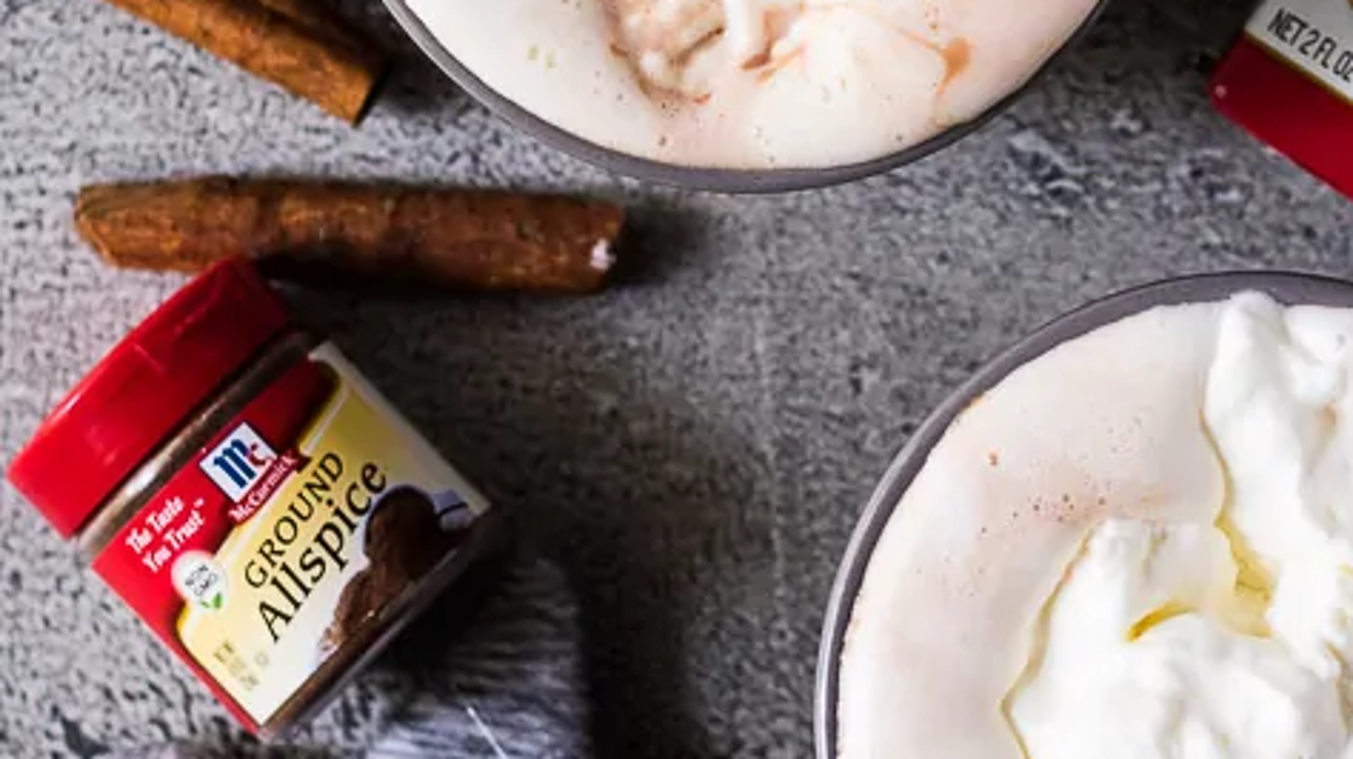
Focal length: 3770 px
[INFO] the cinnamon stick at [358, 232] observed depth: 0.524 metres.
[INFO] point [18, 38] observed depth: 0.540 metres.
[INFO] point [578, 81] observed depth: 0.451 metres.
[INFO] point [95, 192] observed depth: 0.531 metres.
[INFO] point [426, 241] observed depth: 0.524 metres.
